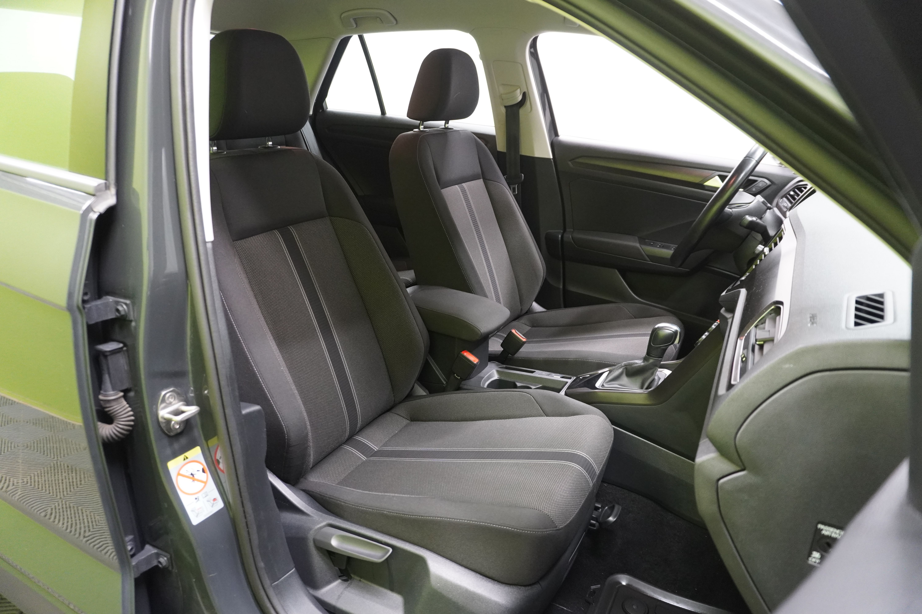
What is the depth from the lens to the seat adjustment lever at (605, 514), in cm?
110.1
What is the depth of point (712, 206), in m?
1.456
